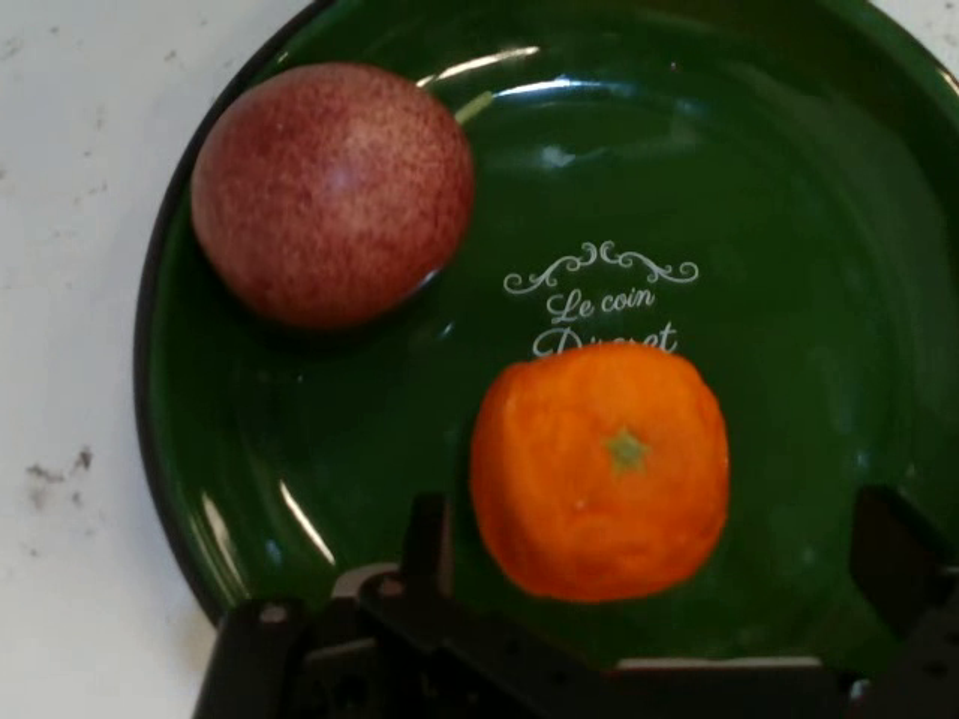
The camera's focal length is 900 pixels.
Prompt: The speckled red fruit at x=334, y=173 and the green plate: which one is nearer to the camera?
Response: the speckled red fruit

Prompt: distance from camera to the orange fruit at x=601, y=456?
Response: about 19.3 cm

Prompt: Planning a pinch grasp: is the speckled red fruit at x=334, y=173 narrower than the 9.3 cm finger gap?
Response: yep

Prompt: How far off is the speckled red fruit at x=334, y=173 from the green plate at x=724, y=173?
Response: about 12.1 cm

